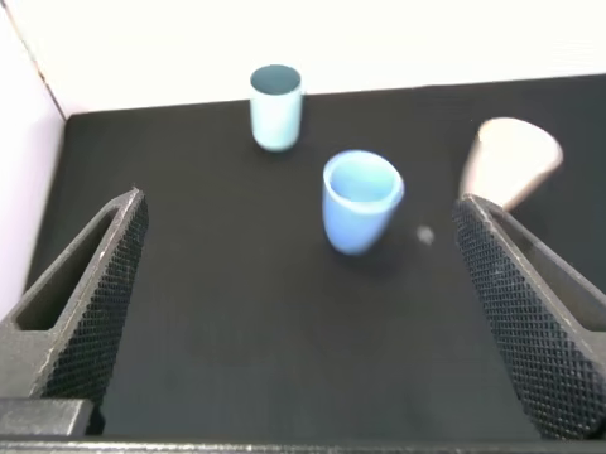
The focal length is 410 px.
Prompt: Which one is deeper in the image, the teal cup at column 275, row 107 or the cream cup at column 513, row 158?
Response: the teal cup

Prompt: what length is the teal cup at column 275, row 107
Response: 12 cm

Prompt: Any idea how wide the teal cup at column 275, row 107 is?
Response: 7 cm

